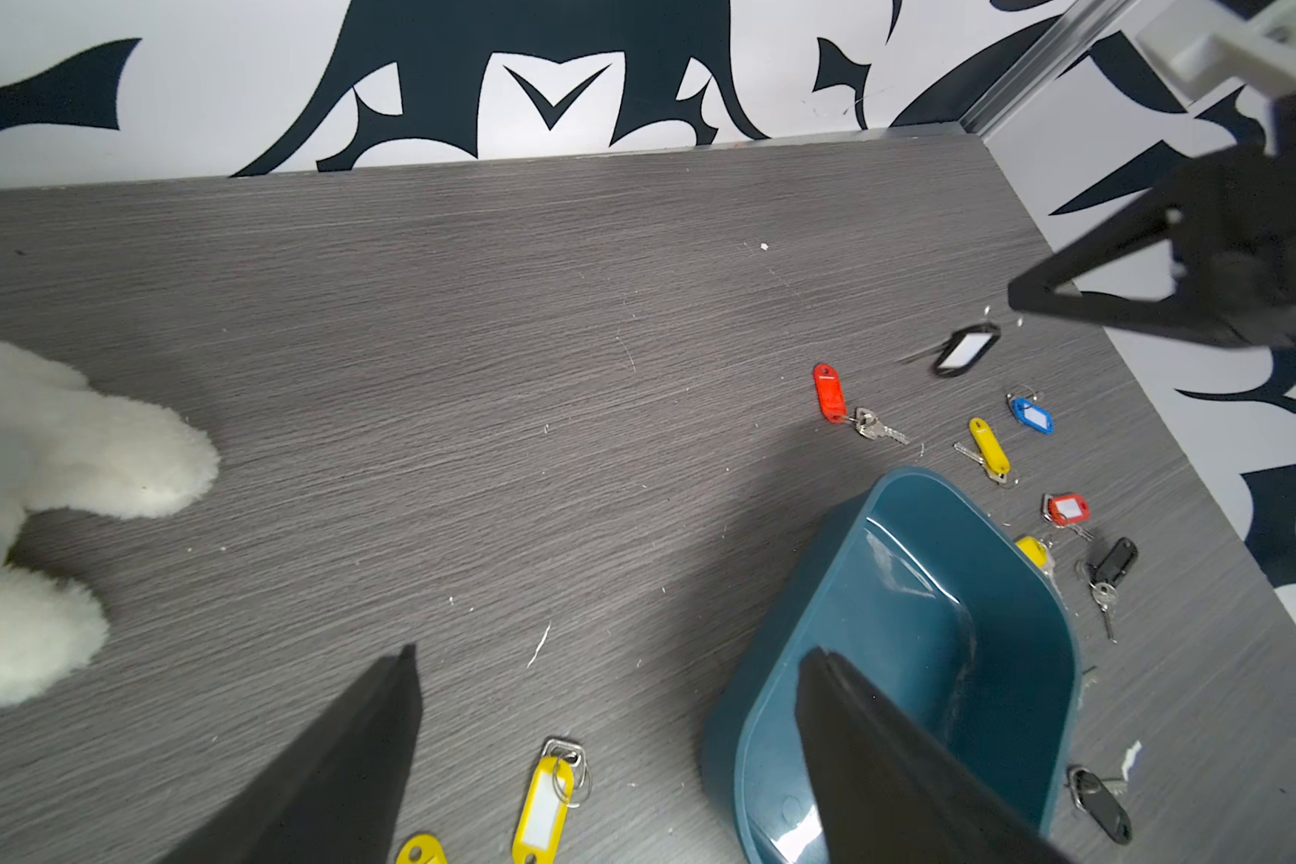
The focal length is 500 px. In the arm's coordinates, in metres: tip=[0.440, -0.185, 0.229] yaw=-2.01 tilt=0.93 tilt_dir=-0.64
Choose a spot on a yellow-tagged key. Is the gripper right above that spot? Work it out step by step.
Yellow-tagged key: pixel (554, 785)
Going straight down, the gripper lands at: (501, 665)
Error right in the picture ≈ 0.031 m
Error up in the picture ≈ -0.054 m
Picture right, in the arm's axes = (cos(yaw), sin(yaw)) = (cos(-2.01), sin(-2.01)) = (-0.425, -0.905)
Picture up, in the arm's axes = (-sin(yaw), cos(yaw)) = (0.905, -0.425)
Move = error right × picture right + error up × picture up = 0.031 × (-0.425, -0.905) + (-0.054) × (0.905, -0.425) = (-0.062, -0.005) m
Target = tip + move = (0.440, -0.185) + (-0.062, -0.005) = (0.378, -0.190) m
Length of the move = √((-0.062)² + (-0.005)²) = 0.062 m
Lined up (within 0.02 m)? 0.062 ≥ 0.02, so no
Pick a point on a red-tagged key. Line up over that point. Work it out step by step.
Red-tagged key: pixel (825, 378)
Going straight down, the gripper lands at: (501, 665)
Error right in the picture ≈ 0.257 m
Error up in the picture ≈ 0.204 m
Picture right, in the arm's axes = (cos(yaw), sin(yaw)) = (cos(-2.01), sin(-2.01)) = (-0.425, -0.905)
Picture up, in the arm's axes = (-sin(yaw), cos(yaw)) = (0.905, -0.425)
Move = error right × picture right + error up × picture up = 0.257 × (-0.425, -0.905) + 0.204 × (0.905, -0.425) = (0.075, -0.319) m
Target = tip + move = (0.440, -0.185) + (0.075, -0.319) = (0.515, -0.504) m
Length of the move = √(0.075² + (-0.319)²) = 0.328 m
Lined up before moving (within 0.02 m)? 0.328 ≥ 0.02, so no
